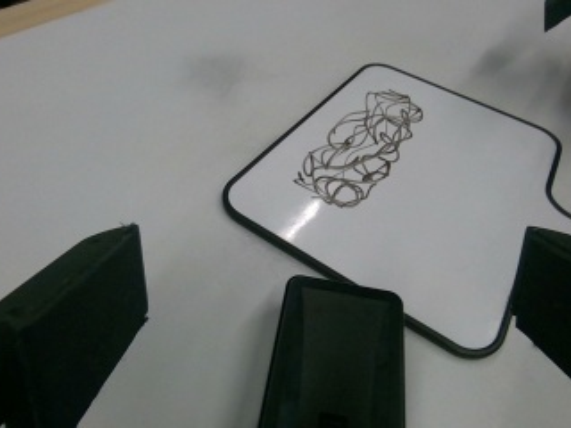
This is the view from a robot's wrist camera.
Where along the depth axis is the surface at (521, 97), counting from the camera?
a) 31.9 cm
b) 21.2 cm
Answer: a
distance camera the surface at (8, 239)
a) 20.2 cm
b) 29.4 cm
c) 13.8 cm
Answer: a
please estimate depth for the surface at (548, 222)
a) 9.5 cm
b) 22.7 cm
c) 6.1 cm
d) 14.6 cm
Answer: b
I need to know: is the surface at (43, 239) nearer the camera than the surface at (434, 66) is?
a) Yes
b) No
Answer: a
Work out how far the surface at (118, 54) is from the camera's viewpoint.
a) 103.6 cm
b) 57.5 cm
c) 31.9 cm
d) 17.7 cm
Answer: c
Camera-to-surface at (459, 357) range?
a) 10.4 cm
b) 17.4 cm
Answer: b
need distance the surface at (548, 222) to the surface at (521, 97)
a) 4.5 cm
b) 8.1 cm
c) 14.4 cm
Answer: c
